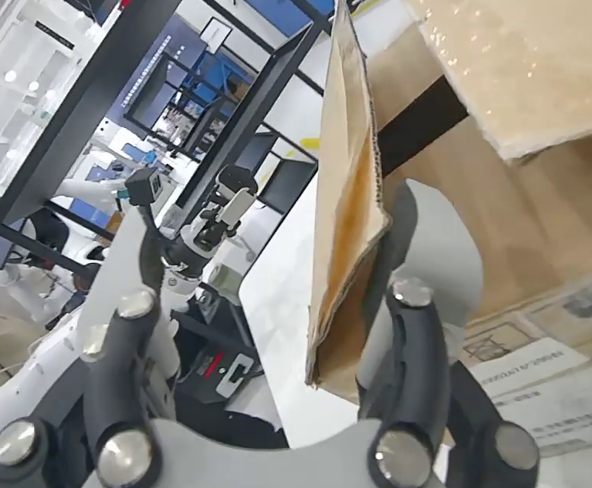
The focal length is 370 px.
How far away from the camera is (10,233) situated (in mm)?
691

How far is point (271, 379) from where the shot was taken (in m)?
0.504

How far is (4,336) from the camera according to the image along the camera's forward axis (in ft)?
2.509

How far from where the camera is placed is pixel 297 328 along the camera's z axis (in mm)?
516

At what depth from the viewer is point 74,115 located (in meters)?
0.727

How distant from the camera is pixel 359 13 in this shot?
129.03 inches

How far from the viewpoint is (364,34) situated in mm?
2877

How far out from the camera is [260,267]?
0.698 meters

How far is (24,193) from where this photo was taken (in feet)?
2.406
